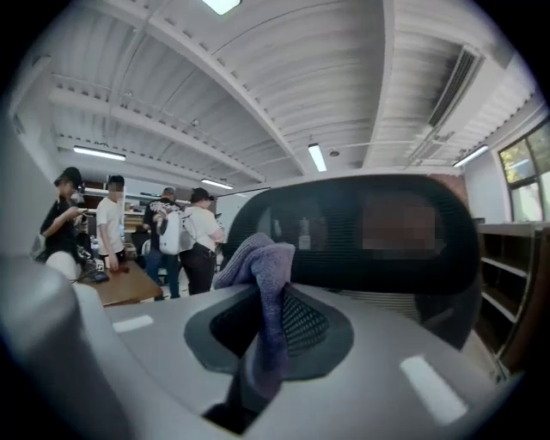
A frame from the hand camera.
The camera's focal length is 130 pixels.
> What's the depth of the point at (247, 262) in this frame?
8.9 cm
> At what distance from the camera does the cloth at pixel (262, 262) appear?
8.7 cm
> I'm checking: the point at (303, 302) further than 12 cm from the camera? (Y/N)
N
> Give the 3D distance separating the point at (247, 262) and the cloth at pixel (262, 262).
1.2 cm
